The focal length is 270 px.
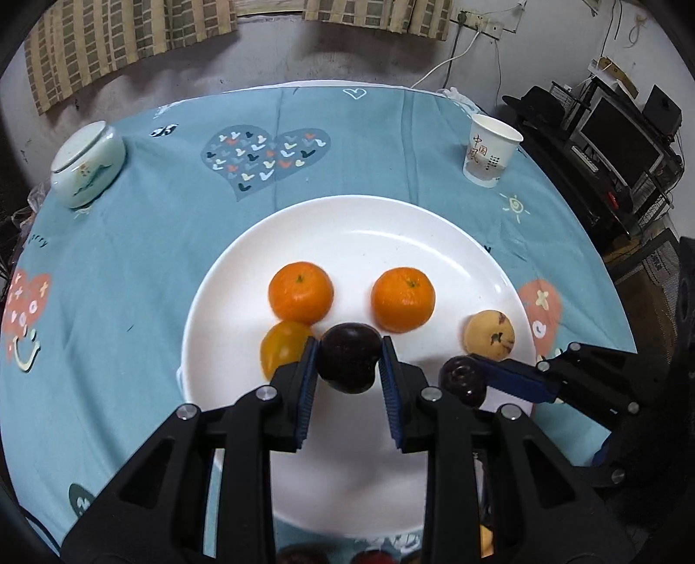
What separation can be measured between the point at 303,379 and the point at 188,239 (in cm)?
20.0

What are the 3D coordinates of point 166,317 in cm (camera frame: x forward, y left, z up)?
(18.1, 14.9, -3.5)

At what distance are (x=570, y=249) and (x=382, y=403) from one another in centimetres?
30.7

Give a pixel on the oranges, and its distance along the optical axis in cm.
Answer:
[301,291], 16.7 cm

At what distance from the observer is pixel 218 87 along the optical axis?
0.69 meters

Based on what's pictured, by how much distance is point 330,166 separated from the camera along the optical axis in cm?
29.2

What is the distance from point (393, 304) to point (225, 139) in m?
0.31

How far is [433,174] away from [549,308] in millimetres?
208

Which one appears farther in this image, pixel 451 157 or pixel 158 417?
pixel 451 157

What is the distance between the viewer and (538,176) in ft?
1.08

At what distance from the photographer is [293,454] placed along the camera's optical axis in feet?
0.47

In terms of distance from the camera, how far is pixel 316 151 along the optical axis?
0.996 feet

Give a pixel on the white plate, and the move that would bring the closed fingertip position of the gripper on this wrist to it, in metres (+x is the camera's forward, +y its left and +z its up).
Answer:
[356,217], offset (0.094, -0.008, 0.084)

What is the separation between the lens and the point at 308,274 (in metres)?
0.17

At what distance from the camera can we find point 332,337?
11.2 centimetres

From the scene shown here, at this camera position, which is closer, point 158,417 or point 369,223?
point 158,417

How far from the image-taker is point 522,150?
1.240 feet

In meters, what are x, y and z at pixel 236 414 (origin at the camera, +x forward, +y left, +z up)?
(0.066, 0.033, -0.041)

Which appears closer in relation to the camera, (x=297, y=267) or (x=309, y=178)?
(x=297, y=267)
